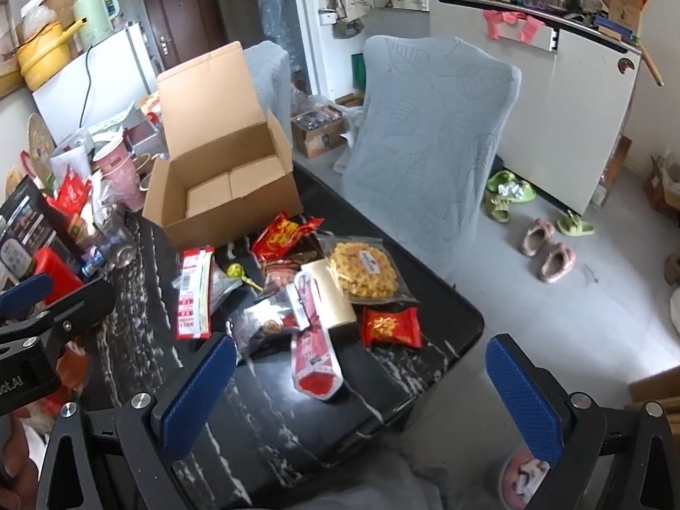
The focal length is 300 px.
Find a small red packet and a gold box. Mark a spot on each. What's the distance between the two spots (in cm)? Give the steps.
Small red packet: at (391, 326), depth ≈ 33.9 cm
Gold box: at (329, 298), depth ≈ 35.7 cm
Gap across the image ≈ 7.8 cm
Depth gap = 35.7 - 33.9 = 1.8 cm
Total distance = √(gap across the image² + depth gap²) = √(7.8² + 1.8²) = 8.0 cm
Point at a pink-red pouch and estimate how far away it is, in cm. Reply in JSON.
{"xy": [313, 355], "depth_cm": 31.5}
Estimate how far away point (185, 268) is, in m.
0.39
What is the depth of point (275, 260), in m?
0.42
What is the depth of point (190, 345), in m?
0.36
